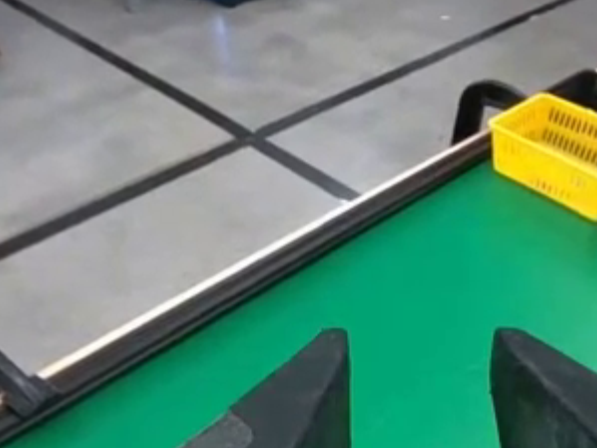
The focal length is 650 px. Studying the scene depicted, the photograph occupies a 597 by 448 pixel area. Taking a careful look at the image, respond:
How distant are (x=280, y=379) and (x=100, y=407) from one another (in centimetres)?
40.9

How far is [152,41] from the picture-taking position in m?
3.640

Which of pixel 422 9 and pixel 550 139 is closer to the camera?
pixel 550 139

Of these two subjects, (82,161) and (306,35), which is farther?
(306,35)

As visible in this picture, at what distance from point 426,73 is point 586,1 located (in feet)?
6.191

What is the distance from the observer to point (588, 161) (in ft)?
2.332

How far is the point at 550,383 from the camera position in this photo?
0.259 ft

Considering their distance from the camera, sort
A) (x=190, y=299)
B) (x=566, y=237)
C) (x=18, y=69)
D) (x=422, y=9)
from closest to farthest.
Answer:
(x=190, y=299), (x=566, y=237), (x=18, y=69), (x=422, y=9)

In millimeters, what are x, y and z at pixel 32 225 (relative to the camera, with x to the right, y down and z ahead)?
(-898, 6, 2307)

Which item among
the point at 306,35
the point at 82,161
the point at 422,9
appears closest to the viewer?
the point at 82,161

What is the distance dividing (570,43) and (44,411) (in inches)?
155.06

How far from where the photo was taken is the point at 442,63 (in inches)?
136.73

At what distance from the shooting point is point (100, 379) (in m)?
0.468

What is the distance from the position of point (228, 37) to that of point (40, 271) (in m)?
2.053

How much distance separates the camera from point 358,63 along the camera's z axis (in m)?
3.456

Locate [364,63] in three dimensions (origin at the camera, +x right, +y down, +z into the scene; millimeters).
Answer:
(357, -850, 3457)

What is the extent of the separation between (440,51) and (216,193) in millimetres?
1798

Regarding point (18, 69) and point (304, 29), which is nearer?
point (18, 69)

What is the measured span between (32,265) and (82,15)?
2.298m

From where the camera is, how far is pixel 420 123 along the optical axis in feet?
9.560

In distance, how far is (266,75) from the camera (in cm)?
330.4

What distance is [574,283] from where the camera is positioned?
560 millimetres

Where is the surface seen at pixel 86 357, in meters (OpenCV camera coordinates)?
(-0.148, 0.095, 0.472)
